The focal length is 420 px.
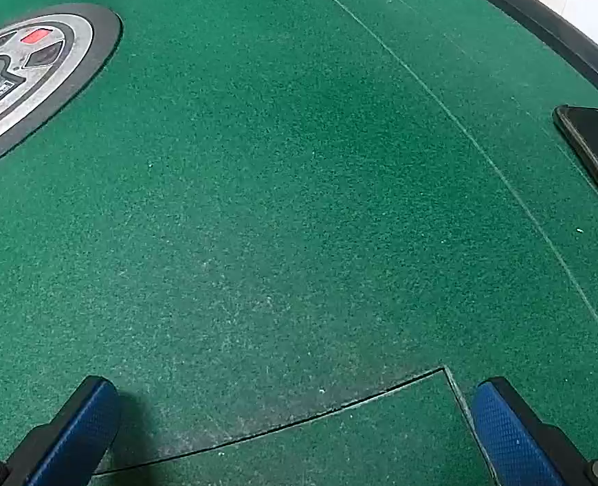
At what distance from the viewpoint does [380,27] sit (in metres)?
0.240

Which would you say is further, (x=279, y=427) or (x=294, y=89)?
(x=294, y=89)

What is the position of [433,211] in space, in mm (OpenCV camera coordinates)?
(50, -12, 153)

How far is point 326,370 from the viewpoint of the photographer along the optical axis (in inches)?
4.68

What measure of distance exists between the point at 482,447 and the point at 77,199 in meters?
0.172

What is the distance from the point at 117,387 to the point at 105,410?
0.049 feet

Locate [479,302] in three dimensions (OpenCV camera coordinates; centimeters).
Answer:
(6.0, 1.9, 13.1)

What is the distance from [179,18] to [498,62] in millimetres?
207

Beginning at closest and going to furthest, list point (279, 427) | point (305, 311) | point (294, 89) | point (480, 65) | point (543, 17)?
point (279, 427) → point (305, 311) → point (294, 89) → point (480, 65) → point (543, 17)

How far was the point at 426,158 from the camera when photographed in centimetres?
16.9

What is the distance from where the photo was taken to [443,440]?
106 millimetres

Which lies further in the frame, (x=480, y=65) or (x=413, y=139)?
(x=480, y=65)

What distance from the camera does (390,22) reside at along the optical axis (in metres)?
0.245

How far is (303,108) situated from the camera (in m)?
0.187

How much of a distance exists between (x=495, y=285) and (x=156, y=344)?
11.3 cm

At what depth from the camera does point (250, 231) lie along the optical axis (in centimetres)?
14.7

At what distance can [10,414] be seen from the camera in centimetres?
10.6

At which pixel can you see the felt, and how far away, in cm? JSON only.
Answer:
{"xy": [302, 452], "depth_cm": 10.5}
